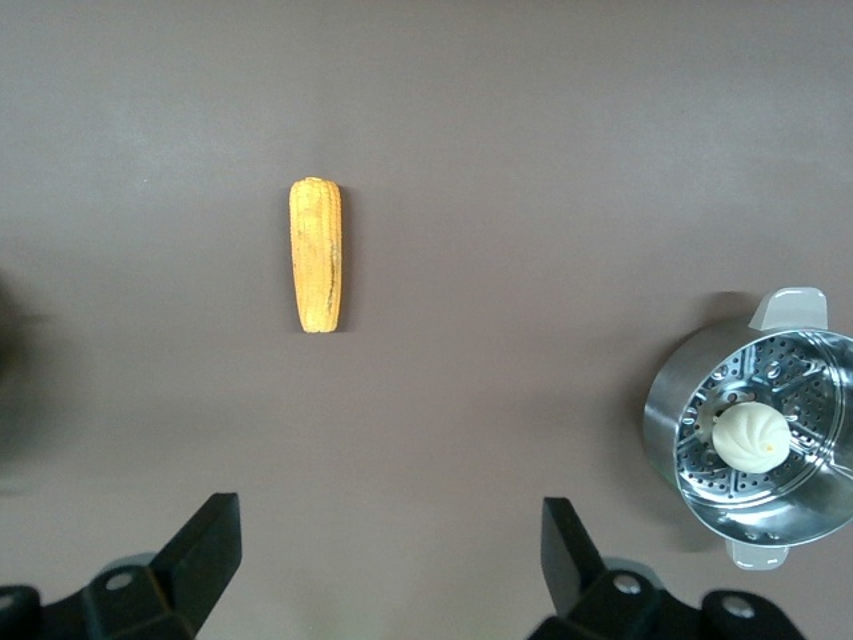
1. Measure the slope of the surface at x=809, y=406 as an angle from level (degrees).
8
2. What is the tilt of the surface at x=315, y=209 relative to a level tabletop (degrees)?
12
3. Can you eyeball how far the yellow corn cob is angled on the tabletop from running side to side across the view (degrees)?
89
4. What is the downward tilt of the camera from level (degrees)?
79
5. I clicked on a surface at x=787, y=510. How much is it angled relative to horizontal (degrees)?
81
